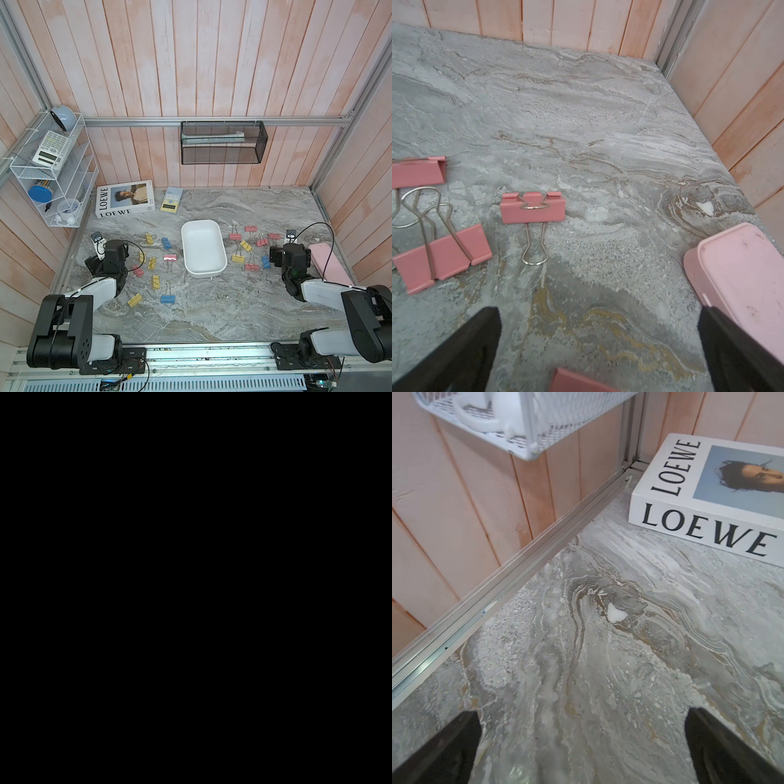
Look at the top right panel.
- Estimate how much forward motion is left before the fingertips draw even with the pink case @ column 775, row 305. A rough figure will do. Spell it out.
- five centimetres
- Tell me which way, left or right, the TCP should go for the pink case @ column 775, row 305.
- right
